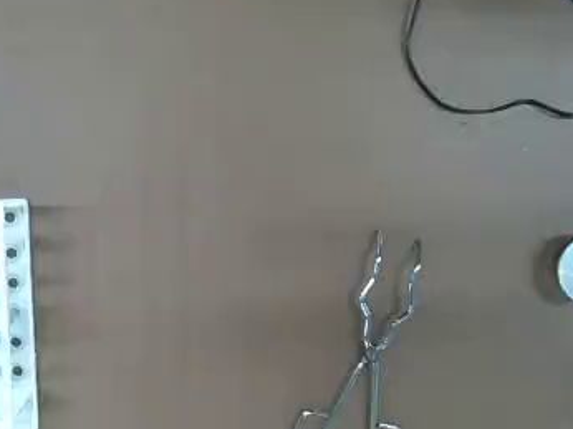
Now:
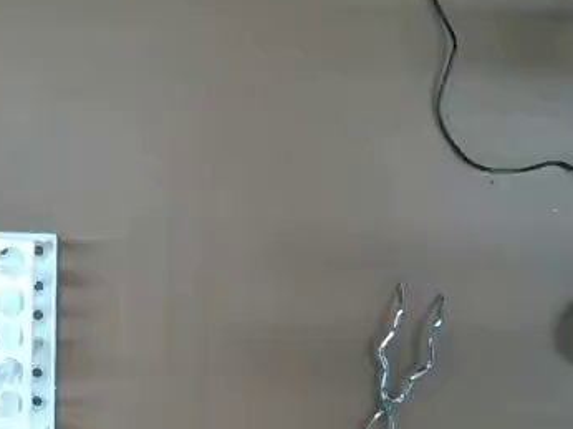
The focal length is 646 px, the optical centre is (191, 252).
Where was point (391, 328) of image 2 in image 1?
[371, 275]
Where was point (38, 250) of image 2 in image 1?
[9, 217]
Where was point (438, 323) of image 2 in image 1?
[417, 269]
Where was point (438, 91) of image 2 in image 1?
[406, 34]
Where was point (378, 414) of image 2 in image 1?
[361, 364]
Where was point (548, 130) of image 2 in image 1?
[518, 68]
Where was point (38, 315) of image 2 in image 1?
[13, 282]
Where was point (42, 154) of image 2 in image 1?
[6, 118]
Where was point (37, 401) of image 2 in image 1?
[17, 371]
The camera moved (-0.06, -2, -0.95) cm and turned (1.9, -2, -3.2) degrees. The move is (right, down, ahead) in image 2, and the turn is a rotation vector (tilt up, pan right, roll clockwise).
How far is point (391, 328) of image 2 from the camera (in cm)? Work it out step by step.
Same point in image 1: (371, 275)
Lens distortion: small
With the camera's turn undone = (371, 275) rotated by (-1.9, 2, 3.2) degrees = (394, 308)
Shift in y = 308 − 328 = -20 px
Pixels from centre = 308 − 252 = 56 px
Depth = (focal length × move down − pixels from centre × move ahead) ÷ shift = (646 × (-2) − 56 × (-0.95)) ÷ (-20) = (-1292 − (-53.2)) ÷ (-20) = -1238.8 ÷ (-20) = 61.9 cm
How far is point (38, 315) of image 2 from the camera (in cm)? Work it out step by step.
Same point in image 1: (13, 282)
Lens distortion: small
With the camera's turn undone = (13, 282) rotated by (-1.9, 2, 3.2) degrees = (35, 294)
Shift in y = 294 − 315 = -21 px
Pixels from centre = 294 − 252 = 42 px
Depth = (focal length × move down − pixels from centre × move ahead) ÷ shift = (646 × (-2) − 42 × (-0.95)) ÷ (-21) = (-1292 − (-39.9)) ÷ (-21) = -1252.1 ÷ (-21) = 59.6 cm
